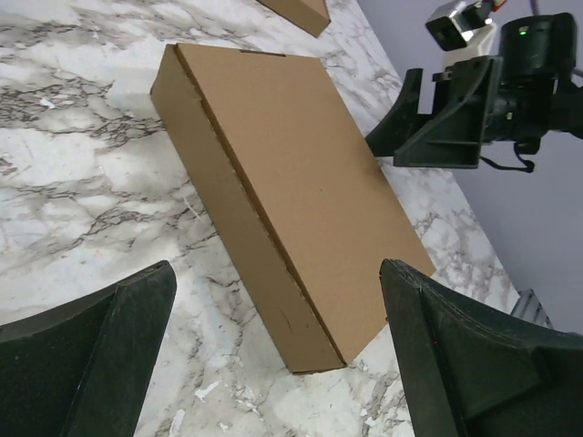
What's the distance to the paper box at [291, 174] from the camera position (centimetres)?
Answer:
around 28.1 centimetres
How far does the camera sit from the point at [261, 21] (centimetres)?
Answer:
around 46.6 centimetres
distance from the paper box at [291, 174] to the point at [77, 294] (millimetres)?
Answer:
around 166 millimetres
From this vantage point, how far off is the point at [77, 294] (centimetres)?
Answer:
around 21.0 centimetres
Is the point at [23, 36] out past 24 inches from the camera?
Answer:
no
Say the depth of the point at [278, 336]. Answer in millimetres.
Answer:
around 276 millimetres
